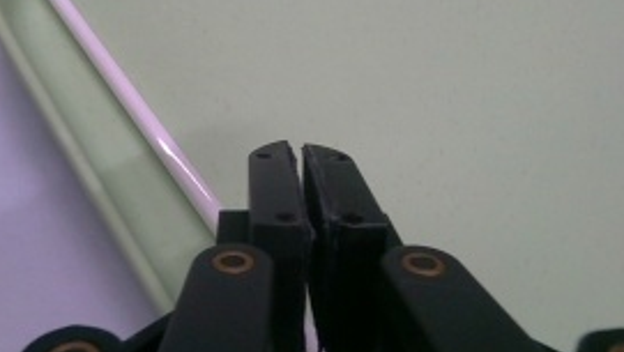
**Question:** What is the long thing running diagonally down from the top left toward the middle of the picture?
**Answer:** It is a thin, shiny, pale pink rod.

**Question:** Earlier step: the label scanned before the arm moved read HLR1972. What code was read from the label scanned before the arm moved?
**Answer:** HLR1972

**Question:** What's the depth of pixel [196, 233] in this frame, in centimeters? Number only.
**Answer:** 12.2

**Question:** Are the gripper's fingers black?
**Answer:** Yes, they are.

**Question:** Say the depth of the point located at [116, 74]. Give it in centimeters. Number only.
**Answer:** 12.4

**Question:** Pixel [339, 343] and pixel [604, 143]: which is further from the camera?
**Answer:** pixel [604, 143]

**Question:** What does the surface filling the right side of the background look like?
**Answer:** Plain, pale greenish-grey surface

